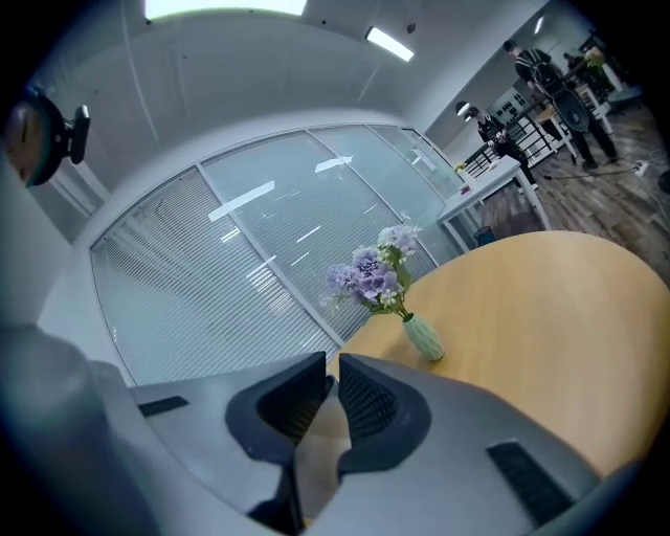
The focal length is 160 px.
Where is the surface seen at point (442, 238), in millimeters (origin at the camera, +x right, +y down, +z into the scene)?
(1043, -313, 1363)

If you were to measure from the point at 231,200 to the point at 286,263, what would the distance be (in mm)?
532

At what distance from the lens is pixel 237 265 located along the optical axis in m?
0.737

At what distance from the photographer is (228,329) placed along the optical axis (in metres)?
0.642

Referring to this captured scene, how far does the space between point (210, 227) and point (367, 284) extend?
3.067 ft

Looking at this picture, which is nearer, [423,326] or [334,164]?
[423,326]

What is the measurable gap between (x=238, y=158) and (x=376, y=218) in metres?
1.123

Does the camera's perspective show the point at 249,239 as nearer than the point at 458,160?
Yes

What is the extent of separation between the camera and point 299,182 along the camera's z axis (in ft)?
3.291

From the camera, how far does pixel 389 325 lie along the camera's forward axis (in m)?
0.592

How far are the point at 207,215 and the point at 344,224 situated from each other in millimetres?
849

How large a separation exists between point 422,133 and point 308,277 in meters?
3.506

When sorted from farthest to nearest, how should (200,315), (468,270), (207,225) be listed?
(207,225) → (200,315) → (468,270)

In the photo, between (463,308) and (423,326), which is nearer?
(423,326)

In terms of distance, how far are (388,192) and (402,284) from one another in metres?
1.322

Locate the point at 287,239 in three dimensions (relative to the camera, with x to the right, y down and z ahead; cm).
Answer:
(-27.5, -17.6, 86.9)

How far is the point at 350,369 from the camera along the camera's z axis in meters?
0.087

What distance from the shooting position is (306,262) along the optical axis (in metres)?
0.871

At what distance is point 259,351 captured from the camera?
663mm

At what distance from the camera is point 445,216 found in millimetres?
1351

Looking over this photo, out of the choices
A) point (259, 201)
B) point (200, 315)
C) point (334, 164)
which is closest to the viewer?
point (200, 315)

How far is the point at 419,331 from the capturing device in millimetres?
283

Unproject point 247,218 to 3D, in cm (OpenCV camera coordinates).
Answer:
(-50.9, -30.0, 82.2)
